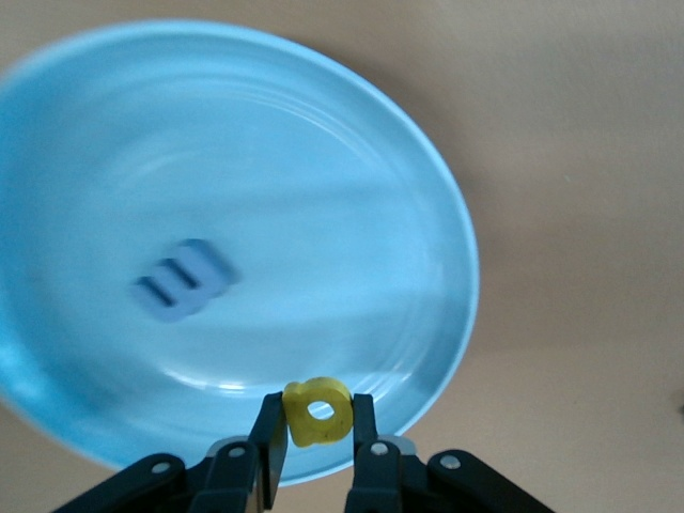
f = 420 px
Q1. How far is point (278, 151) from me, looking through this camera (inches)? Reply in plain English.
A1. In camera coordinates, point (278, 151) has a depth of 6.1 in.

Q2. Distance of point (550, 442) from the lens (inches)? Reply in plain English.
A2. The depth of point (550, 442) is 9.3 in.

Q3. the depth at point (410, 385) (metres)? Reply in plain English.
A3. Relative to the camera, point (410, 385) sits at a depth of 0.191 m.

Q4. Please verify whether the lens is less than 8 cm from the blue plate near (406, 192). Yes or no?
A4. no

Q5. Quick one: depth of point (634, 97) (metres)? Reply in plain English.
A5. Measured from the camera, point (634, 97) is 0.159 m away.

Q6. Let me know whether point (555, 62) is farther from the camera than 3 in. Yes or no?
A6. yes

